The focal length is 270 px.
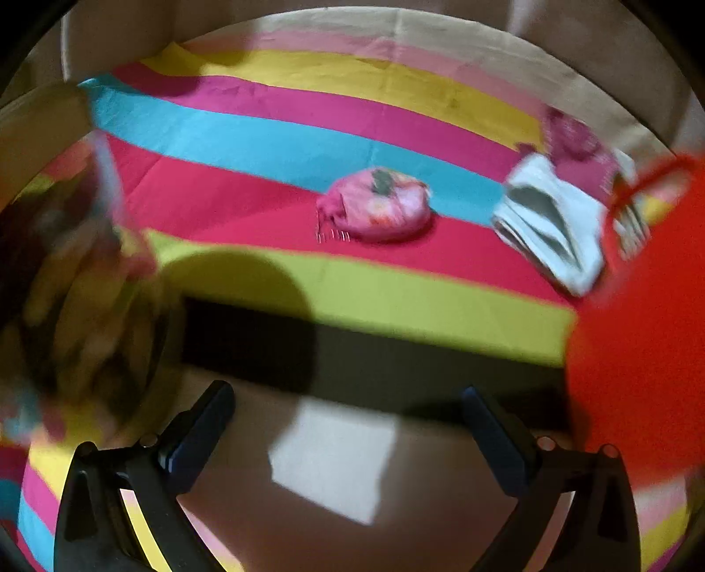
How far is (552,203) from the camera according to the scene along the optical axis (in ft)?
0.435

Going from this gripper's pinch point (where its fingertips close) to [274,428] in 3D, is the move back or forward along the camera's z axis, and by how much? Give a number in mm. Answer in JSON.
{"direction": "back", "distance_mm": 30}

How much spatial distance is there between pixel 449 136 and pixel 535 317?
0.172m

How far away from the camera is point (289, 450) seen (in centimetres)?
9.5

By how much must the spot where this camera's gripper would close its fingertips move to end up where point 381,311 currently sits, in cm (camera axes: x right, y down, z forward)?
(1.7, -2.9, 0.6)

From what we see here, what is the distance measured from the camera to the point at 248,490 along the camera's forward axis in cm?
8.4

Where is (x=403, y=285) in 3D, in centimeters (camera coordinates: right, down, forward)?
(3.0, -0.8, 14.7)

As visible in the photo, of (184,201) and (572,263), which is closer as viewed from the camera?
(572,263)

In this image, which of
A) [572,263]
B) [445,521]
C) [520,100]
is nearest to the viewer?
[445,521]

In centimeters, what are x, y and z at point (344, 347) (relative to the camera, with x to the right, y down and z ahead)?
(-0.2, 2.2, 12.4)

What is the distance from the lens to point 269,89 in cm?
18.9

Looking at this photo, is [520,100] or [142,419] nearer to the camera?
[142,419]

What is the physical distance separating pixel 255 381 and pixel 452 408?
3.48 inches

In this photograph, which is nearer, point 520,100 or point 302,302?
point 302,302

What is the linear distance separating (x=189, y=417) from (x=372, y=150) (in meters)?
0.221

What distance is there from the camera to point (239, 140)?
0.186m

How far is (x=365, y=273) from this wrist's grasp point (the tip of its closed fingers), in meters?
0.055

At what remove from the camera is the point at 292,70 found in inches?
7.16

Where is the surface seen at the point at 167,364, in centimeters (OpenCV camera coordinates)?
(-8.4, 3.0, 10.3)

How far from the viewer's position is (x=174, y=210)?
173 millimetres

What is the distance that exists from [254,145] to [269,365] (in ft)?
0.580

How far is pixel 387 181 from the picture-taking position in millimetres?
169

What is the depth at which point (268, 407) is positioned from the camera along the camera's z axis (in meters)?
0.106

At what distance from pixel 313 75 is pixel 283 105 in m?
0.043

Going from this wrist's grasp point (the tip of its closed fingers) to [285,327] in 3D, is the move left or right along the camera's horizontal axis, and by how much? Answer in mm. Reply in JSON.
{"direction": "left", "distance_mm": 31}

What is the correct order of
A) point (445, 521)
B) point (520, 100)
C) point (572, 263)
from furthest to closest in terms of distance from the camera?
point (520, 100) → point (572, 263) → point (445, 521)

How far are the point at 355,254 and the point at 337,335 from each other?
0.055 meters
